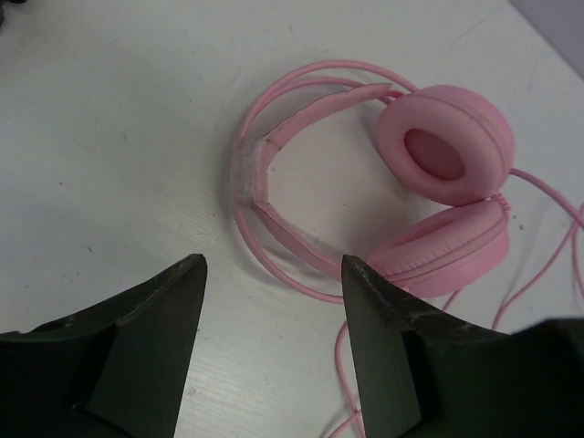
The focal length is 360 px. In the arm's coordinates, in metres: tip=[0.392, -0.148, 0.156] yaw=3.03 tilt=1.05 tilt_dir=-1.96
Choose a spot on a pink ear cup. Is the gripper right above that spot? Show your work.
Pink ear cup: pixel (436, 257)
Spot straight below the gripper: (205, 260)
Gap right in the picture ≈ 0.133 m
Gap up in the picture ≈ 0.003 m
Picture right, in the arm's axes = (cos(yaw), sin(yaw)) = (cos(3.03), sin(3.03)) = (-0.994, 0.111)
Picture up, in the arm's axes = (-sin(yaw), cos(yaw)) = (-0.111, -0.994)
Move = gap right × picture right + gap up × picture up = 0.133 × (-0.994, 0.111) + 0.003 × (-0.111, -0.994) = (-0.133, 0.012) m
New position = tip + move = (0.392, -0.148) + (-0.133, 0.012) = (0.259, -0.136) m
Length of the move = √((-0.133)² + 0.012²) = 0.134 m
Lined up (within 0.02 m)? 0.134 ≥ 0.02, so no
